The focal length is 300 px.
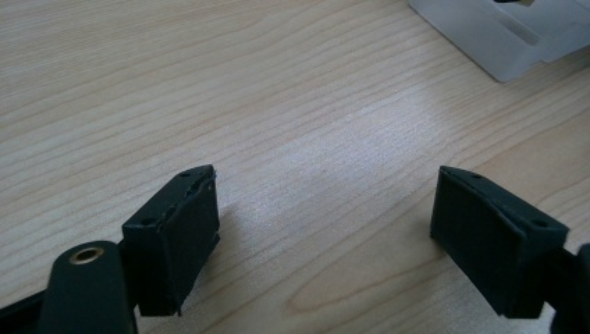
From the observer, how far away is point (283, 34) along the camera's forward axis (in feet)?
0.501

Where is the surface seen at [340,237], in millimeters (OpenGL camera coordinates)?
(15, -24, -102)

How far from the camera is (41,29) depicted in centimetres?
15.4

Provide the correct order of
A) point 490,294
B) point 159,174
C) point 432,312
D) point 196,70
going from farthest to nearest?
point 196,70
point 159,174
point 432,312
point 490,294

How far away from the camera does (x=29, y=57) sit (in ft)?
0.474

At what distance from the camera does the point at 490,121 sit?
126 mm

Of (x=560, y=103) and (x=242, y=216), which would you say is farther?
(x=560, y=103)

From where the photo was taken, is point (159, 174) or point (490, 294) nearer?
point (490, 294)

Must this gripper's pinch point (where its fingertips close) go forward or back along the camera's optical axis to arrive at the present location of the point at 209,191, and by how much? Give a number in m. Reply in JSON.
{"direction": "back", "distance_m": 0.031}

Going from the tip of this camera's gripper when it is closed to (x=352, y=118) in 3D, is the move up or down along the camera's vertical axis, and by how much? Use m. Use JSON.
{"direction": "up", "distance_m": 0.028}

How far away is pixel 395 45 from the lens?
14.9cm

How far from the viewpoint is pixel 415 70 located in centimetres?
14.1

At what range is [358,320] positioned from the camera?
90 millimetres

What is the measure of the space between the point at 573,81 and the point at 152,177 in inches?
7.37

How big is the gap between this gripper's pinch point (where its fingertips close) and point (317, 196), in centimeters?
0.5

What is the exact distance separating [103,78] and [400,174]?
137mm

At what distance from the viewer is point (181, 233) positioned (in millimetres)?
69

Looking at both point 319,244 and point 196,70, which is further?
point 196,70

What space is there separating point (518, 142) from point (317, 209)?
87 millimetres

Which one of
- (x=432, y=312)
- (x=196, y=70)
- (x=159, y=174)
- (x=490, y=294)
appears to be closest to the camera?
(x=490, y=294)

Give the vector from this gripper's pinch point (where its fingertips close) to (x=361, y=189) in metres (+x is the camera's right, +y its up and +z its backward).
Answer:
(0.015, -0.001, 0.003)

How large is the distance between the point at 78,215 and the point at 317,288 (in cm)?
8.7

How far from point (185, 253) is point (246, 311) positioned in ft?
0.107

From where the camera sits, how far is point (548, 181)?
113 millimetres

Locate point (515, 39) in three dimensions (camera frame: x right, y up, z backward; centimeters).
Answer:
(9.3, 5.4, -12.6)

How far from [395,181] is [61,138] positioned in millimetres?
134

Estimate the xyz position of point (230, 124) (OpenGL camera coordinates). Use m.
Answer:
(-0.027, 0.018, -0.125)
